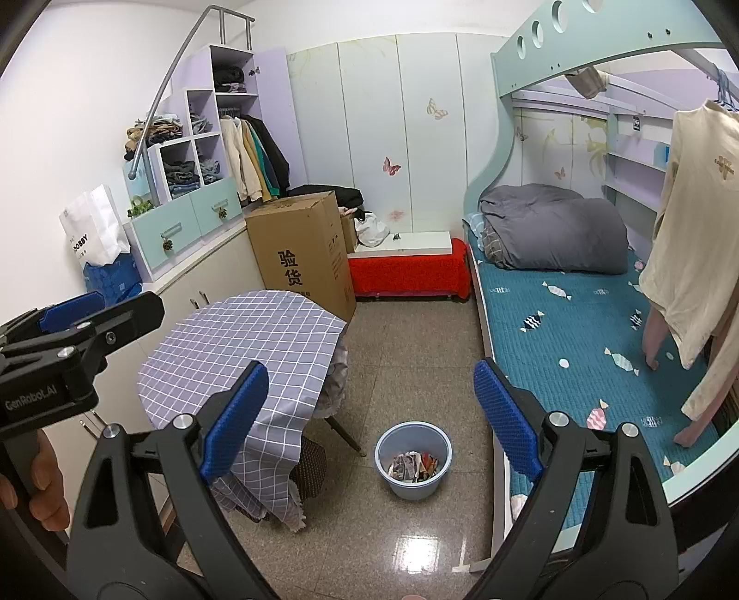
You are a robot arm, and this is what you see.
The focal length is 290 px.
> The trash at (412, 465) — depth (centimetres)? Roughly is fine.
87
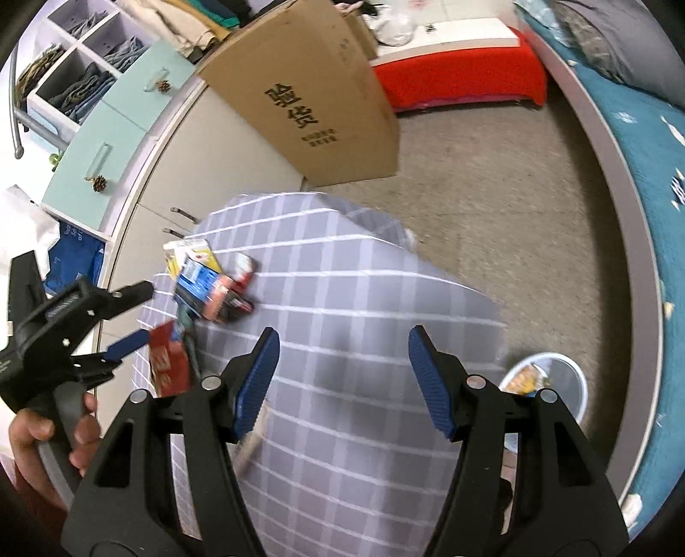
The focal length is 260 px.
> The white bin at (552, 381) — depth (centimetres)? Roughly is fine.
54
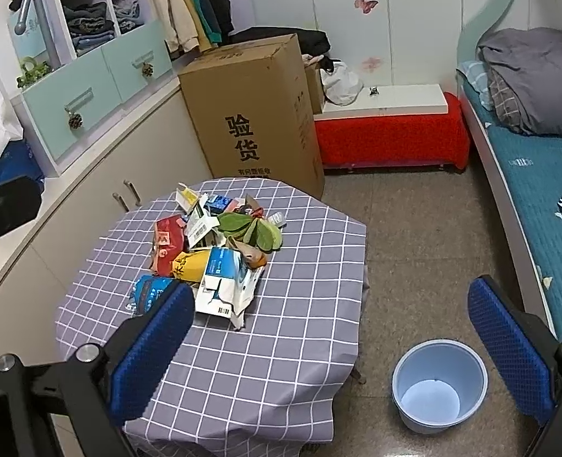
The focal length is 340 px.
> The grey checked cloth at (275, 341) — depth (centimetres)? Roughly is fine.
45
